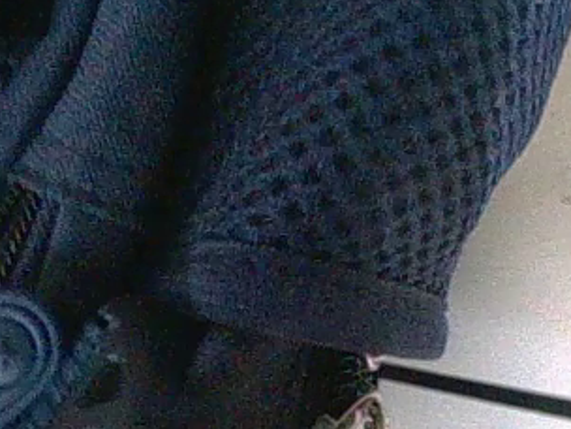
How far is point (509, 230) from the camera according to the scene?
0.149m

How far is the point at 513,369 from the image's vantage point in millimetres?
147

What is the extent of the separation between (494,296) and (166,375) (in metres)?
0.087

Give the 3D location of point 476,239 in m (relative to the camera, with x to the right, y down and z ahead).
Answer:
(0.041, 0.005, 0.154)

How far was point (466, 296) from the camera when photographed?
15.5 centimetres

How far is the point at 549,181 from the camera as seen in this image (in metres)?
0.144

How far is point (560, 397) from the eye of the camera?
0.458ft

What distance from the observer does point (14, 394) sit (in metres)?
0.093

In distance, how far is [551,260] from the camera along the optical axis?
143 mm

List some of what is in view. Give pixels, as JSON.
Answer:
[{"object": "mesh side pocket", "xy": [427, 61]}]

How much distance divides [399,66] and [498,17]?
13 millimetres

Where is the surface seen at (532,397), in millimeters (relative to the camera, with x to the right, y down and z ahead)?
(50, 37, 144)

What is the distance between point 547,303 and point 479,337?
0.056 ft

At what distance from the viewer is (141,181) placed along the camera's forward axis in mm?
101

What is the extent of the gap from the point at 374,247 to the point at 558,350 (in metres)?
0.076
